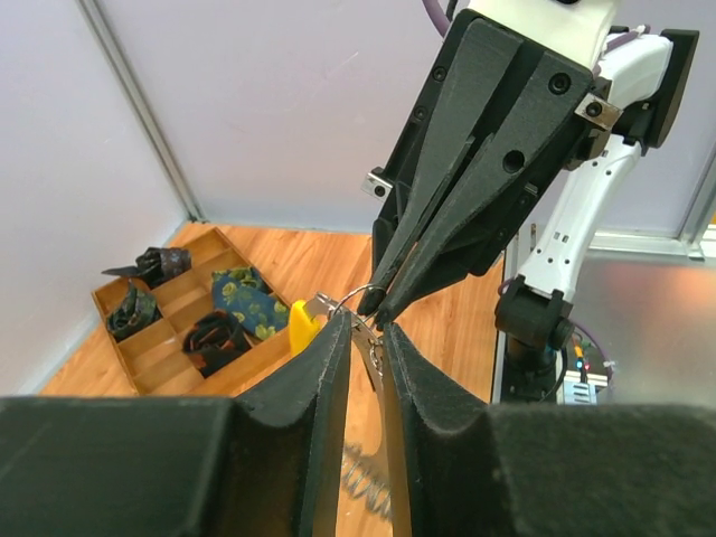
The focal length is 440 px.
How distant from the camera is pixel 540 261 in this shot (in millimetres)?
518

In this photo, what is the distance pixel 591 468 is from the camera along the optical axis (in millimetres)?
31

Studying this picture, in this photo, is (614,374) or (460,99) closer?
(460,99)

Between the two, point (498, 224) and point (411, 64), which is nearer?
point (498, 224)

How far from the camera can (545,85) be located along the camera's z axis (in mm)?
163

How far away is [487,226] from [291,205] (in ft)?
2.63

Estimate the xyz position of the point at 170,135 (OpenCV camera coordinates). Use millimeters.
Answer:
(-411, -289, 917)

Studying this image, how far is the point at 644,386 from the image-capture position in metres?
0.57

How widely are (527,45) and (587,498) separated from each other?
0.576 feet

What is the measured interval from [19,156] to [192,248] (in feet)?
1.01

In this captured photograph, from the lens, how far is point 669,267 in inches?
28.07

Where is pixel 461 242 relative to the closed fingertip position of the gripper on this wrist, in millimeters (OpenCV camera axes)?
(42, -31, 36)

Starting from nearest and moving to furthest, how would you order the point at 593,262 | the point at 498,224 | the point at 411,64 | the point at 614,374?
the point at 498,224 → the point at 614,374 → the point at 411,64 → the point at 593,262

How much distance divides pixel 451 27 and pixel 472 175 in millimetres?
66

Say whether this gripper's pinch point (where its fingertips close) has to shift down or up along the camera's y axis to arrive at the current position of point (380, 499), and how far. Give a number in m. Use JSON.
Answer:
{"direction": "down", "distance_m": 0.252}

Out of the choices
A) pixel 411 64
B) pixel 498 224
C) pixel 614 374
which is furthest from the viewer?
pixel 411 64

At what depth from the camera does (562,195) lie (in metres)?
0.52

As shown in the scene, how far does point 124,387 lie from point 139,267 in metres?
0.22

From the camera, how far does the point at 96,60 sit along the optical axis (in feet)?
2.58

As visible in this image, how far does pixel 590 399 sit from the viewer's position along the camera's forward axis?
1.868ft

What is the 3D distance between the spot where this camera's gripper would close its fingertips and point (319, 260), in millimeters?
708

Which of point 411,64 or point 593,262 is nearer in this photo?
point 411,64

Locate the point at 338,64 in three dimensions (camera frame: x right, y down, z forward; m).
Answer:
(-0.044, -0.344, 0.719)

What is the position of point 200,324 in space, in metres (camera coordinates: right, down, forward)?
(-0.251, 0.080, 0.666)

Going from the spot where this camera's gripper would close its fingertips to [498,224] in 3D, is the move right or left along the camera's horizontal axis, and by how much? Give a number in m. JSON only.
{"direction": "right", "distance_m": 0.062}

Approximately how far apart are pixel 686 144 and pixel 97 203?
3.314ft

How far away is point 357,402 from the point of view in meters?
0.62
